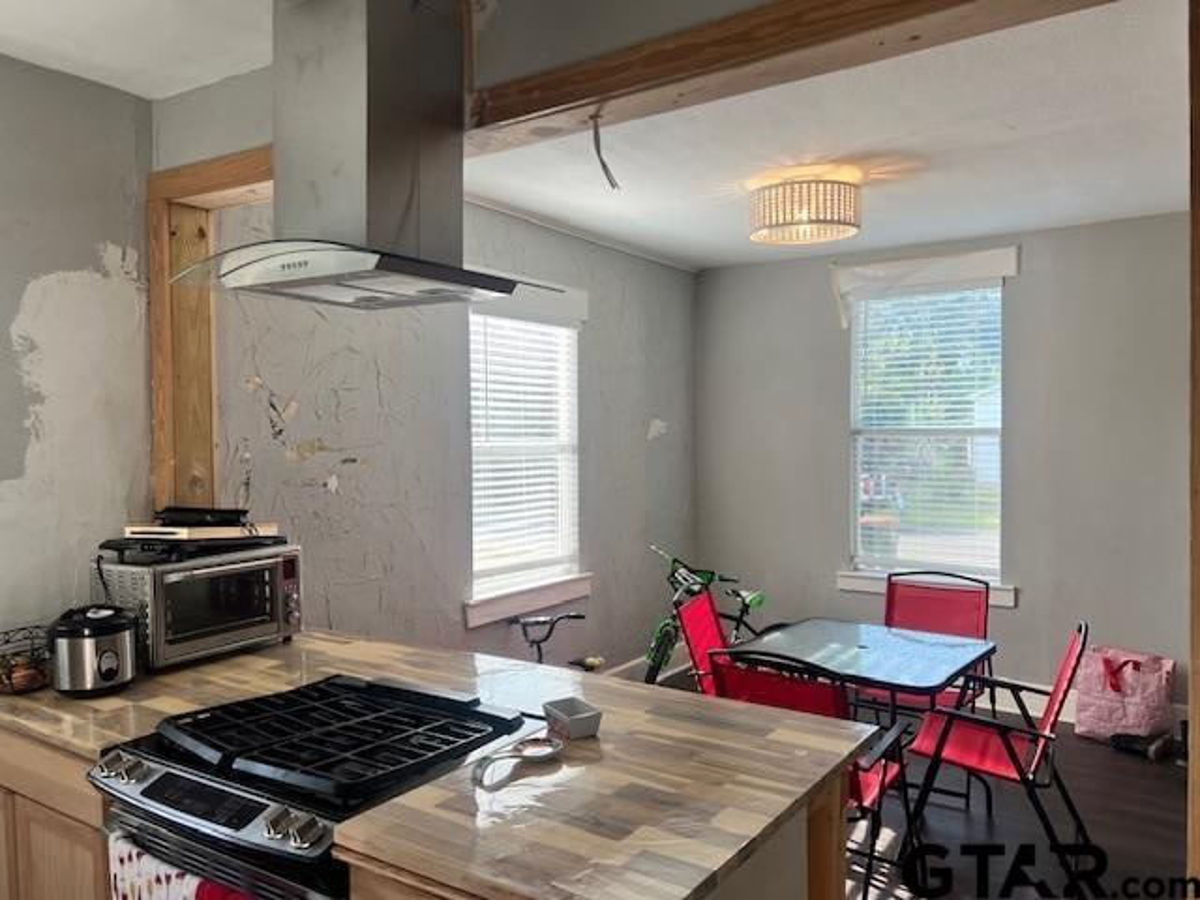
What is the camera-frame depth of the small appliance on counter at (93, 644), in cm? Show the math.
Edges: (93, 604), (93, 695)
Actual size parallel to the image plane ~ 20.9 cm
Size in the image = 695 - 604 = 91 px
Focal length ~ 880 px
Distance from the camera = focal length * actual size / size in the image = 880 * 20.9 / 91 = 202.1 cm
